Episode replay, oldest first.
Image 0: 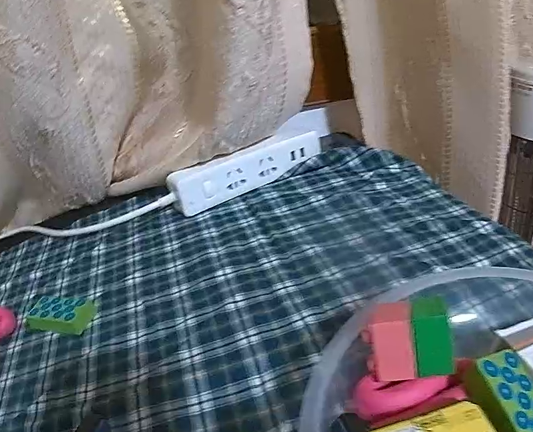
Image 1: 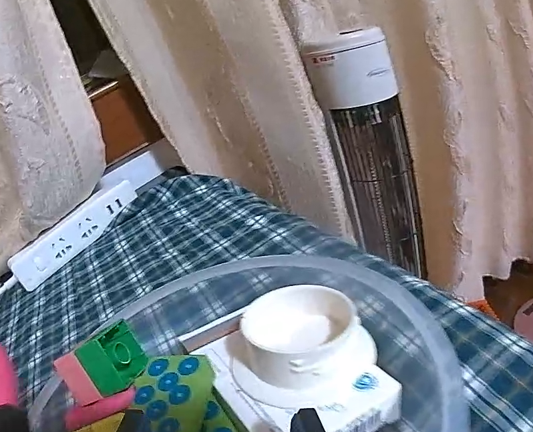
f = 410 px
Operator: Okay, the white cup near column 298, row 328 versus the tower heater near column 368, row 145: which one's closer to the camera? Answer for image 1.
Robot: white cup
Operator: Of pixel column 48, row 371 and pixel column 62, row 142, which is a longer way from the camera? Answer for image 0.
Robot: pixel column 62, row 142
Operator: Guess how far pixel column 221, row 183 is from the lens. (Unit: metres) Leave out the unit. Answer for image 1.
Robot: 0.495
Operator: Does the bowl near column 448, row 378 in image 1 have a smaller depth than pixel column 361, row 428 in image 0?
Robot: no
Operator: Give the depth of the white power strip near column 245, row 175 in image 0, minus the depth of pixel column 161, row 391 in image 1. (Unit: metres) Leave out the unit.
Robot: 0.302
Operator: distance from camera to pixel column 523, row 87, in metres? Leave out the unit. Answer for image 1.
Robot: 0.861
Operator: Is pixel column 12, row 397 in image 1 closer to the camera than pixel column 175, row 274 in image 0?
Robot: yes
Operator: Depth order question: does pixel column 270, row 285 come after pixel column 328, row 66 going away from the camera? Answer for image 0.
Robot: no
